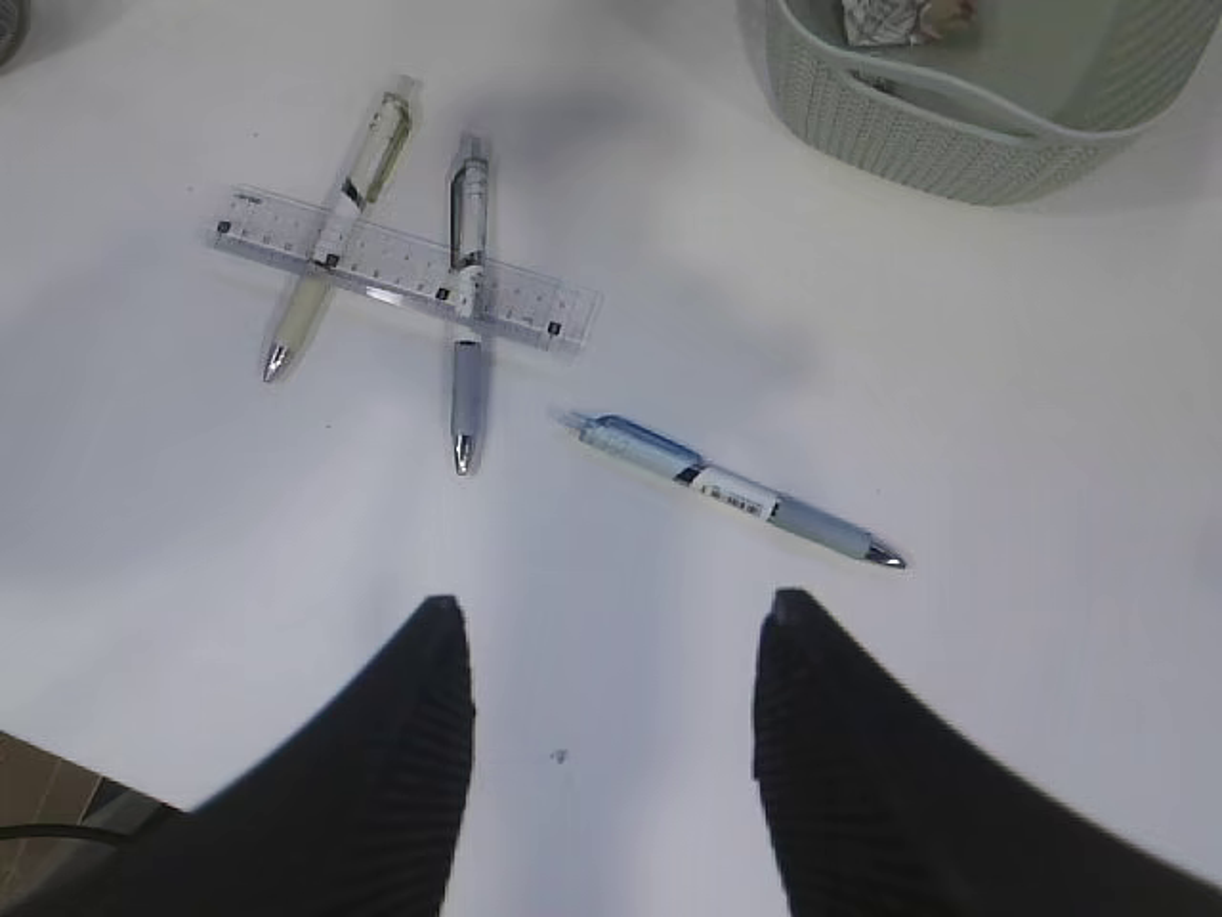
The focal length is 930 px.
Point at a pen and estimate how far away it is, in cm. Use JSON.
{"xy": [613, 434], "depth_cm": 37.9}
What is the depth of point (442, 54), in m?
0.428
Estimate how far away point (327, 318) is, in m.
0.404
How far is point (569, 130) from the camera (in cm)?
41.8
